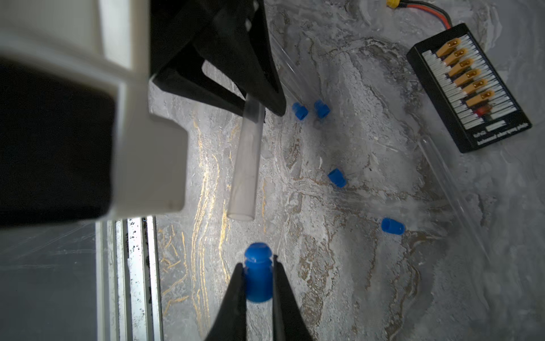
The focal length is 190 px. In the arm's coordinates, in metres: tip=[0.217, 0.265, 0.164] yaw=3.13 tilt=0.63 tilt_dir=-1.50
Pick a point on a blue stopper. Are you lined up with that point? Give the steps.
Blue stopper: at (259, 278)
Where the gripper would land if it went straight down: (265, 276)
Error right in the image ≈ -0.002 m
Error up in the image ≈ 0.003 m
Image right, in the arm's axes = (cos(yaw), sin(yaw)) = (cos(3.13), sin(3.13)) = (-1.000, 0.012)
Image up, in the arm's axes = (-sin(yaw), cos(yaw)) = (-0.012, -1.000)
Move = error right · image right + error up · image up = -0.002 · (-1.000, 0.012) + 0.003 · (-0.012, -1.000) = (0.002, -0.003) m
Target = tip + move = (0.217, 0.265) + (0.002, -0.003) = (0.219, 0.262) m
Length of the move = √(0.002² + (-0.003)²) = 0.004 m
Lined up (within 0.02 m)? 0.004 < 0.02, so yes
